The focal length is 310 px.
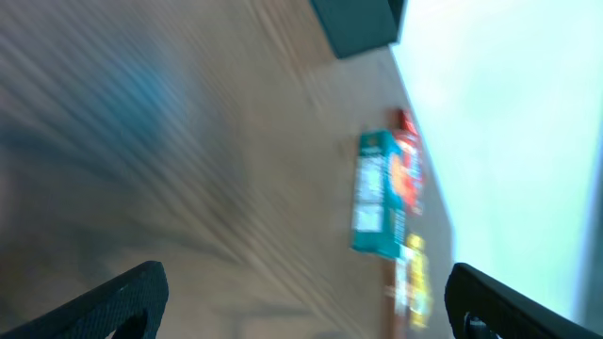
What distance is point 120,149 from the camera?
15.9cm

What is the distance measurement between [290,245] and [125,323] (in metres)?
0.202

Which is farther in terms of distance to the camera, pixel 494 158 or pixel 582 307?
pixel 582 307

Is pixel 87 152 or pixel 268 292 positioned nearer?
pixel 87 152

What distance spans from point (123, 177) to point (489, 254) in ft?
4.485

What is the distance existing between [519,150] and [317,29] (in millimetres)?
688

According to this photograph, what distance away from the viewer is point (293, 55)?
306 millimetres

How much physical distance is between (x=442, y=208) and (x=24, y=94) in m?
0.977

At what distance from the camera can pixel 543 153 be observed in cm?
76.2

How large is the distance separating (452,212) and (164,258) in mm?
1048

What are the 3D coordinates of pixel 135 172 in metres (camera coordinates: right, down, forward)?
(-0.092, 0.002, 0.165)

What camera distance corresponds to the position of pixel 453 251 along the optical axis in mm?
1029

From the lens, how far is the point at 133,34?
6.70 inches

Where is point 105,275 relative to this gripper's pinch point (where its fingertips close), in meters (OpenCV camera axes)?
(-0.097, 0.018, 0.053)

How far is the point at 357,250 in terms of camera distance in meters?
0.383

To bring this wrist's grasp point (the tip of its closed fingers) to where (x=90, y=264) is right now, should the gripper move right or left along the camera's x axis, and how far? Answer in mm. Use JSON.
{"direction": "left", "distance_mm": 100}

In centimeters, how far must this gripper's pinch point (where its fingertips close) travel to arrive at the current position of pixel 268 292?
16.7

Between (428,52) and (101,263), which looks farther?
(428,52)

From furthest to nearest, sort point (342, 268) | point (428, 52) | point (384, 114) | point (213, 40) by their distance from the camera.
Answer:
point (428, 52) > point (384, 114) > point (342, 268) > point (213, 40)

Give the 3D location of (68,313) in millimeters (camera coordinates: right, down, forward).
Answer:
(-48, 29, 62)

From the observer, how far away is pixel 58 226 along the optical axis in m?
0.135

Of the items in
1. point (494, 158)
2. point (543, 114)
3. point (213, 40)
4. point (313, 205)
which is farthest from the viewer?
point (494, 158)

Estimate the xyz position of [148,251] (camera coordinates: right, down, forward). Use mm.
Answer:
(-86, 45, 168)

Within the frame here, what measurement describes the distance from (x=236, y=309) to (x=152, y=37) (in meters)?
0.187

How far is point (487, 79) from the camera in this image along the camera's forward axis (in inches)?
25.42

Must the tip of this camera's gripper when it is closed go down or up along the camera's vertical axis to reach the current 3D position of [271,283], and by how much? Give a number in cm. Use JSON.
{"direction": "down", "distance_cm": 6.0}

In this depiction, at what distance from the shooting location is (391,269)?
0.494 m
